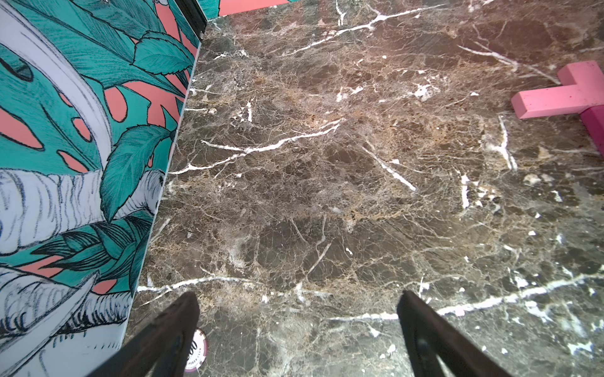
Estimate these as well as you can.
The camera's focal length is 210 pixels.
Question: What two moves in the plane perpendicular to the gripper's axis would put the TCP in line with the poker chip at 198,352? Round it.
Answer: In the gripper frame, pointing the fingers straight at the poker chip at 198,352 calls for a shift of 11 cm to the left and 19 cm down.

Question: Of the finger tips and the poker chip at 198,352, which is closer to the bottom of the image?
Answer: The poker chip at 198,352 is closer to the bottom edge than the finger tips.

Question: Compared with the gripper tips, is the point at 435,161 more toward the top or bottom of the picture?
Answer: The point at 435,161 is closer to the top edge than the gripper tips.

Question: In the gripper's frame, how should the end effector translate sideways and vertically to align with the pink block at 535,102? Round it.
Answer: It's 29 cm to the right and 5 cm up in the gripper's frame.

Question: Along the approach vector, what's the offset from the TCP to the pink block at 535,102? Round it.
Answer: Approximately 20 cm.

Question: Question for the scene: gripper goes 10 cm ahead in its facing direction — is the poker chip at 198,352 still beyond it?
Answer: No

